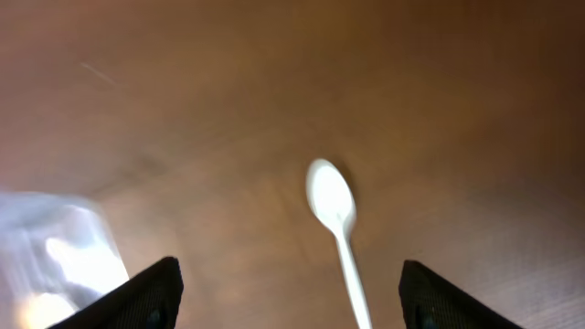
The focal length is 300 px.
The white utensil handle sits 192 mm from the gripper's fingertips.
